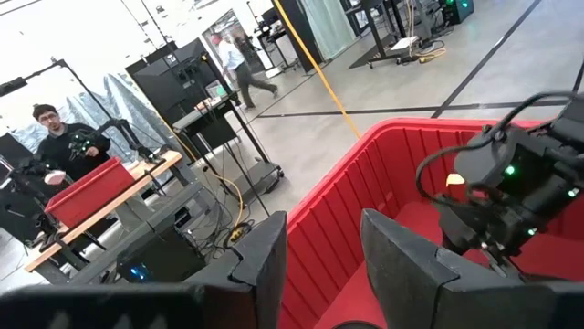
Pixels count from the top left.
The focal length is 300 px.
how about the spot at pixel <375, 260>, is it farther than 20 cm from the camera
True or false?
False
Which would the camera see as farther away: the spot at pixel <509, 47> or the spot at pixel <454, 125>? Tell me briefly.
Probably the spot at pixel <509, 47>.
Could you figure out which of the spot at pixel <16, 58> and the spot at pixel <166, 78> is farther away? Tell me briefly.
The spot at pixel <16, 58> is the more distant one.
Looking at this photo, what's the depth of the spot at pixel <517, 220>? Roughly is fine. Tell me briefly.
About 33 cm.
